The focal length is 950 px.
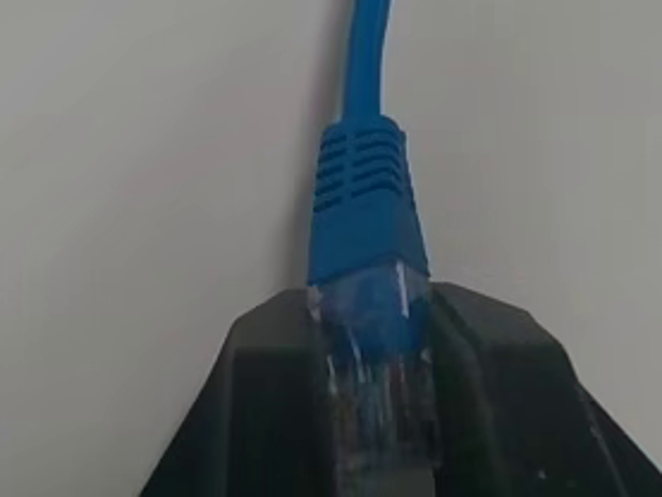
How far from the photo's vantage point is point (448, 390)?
0.08 meters

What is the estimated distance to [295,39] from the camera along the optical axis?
0.13m

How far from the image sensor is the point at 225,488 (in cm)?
6.6

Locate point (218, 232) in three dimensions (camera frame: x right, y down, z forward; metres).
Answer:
(-0.014, -0.002, 0.114)

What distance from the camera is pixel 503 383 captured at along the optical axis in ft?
0.24

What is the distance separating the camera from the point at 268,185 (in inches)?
4.66

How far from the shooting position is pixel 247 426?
0.232 ft

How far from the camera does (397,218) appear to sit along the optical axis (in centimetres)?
10.0

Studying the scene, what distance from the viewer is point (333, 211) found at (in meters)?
0.10

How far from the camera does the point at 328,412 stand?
0.243 feet
